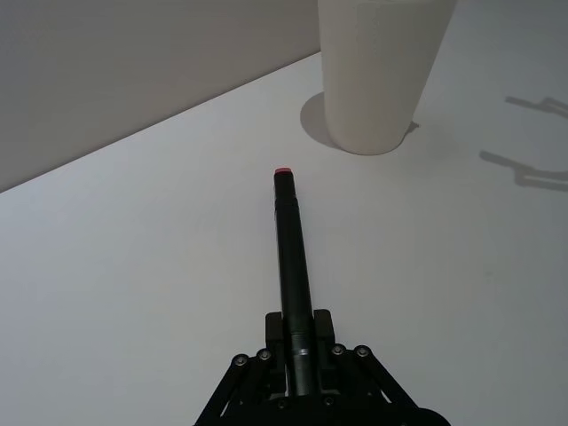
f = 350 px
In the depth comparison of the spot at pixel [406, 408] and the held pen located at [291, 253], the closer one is the spot at pixel [406, 408].
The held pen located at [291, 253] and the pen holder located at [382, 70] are 5 inches apart.
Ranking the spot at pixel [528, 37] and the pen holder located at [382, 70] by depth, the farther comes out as the spot at pixel [528, 37].
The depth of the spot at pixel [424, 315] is 7 inches.
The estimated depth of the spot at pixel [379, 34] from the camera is 7 inches.
